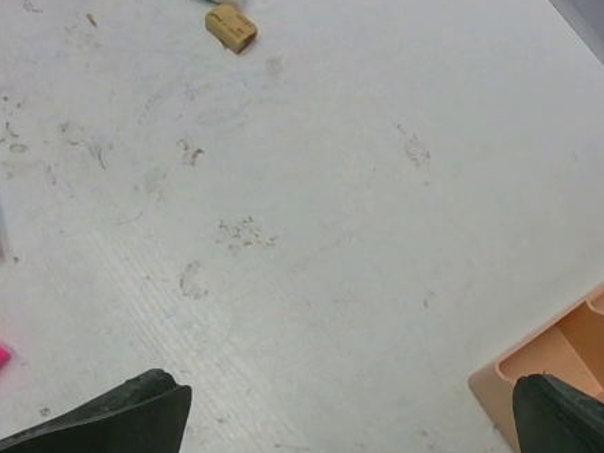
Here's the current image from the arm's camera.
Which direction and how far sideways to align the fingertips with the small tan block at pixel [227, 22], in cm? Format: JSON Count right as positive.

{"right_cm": -9.1}

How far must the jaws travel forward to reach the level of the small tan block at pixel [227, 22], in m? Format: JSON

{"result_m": 0.353}

